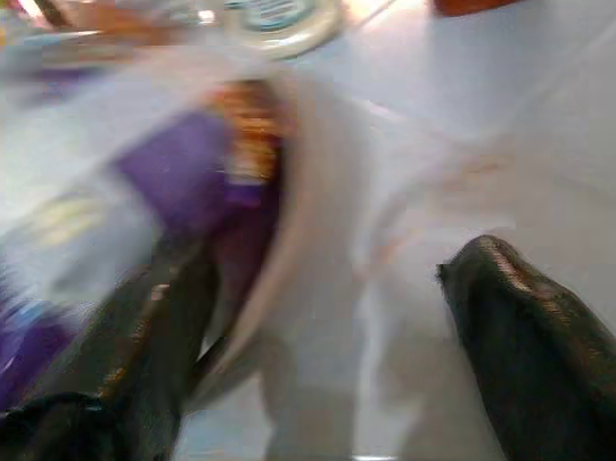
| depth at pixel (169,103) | 11.8 centimeters |
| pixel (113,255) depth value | 9.9 centimeters |
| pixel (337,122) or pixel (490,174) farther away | Pixel (337,122) |
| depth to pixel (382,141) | 16.0 centimeters |
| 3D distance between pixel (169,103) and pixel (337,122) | 7.6 centimeters |
